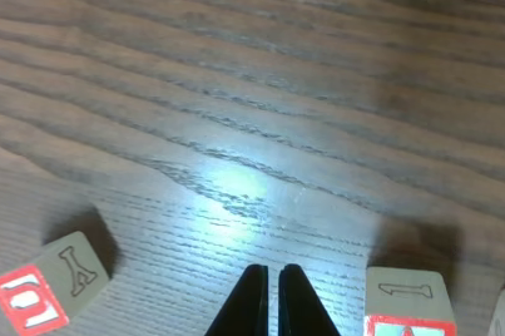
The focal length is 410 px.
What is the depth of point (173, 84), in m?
0.164
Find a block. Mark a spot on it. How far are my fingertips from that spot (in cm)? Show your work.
Where the fingertips would meet: at (265, 285), depth ≈ 9.5 cm
Block: at (409, 317), depth ≈ 13.5 cm
Forward = object depth - fingertip depth = 13.5 - 9.5 = 4.0 cm
Right of the fingertips ≈ 4.7 cm
Down from the fingertips ≈ 2.5 cm
Total distance = sqrt(forward^2 + right^2 + down^2) = sqrt(4.0^2 + 4.7^2 + 2.5^2) = 6.7 cm
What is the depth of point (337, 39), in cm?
14.6
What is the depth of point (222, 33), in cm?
15.4
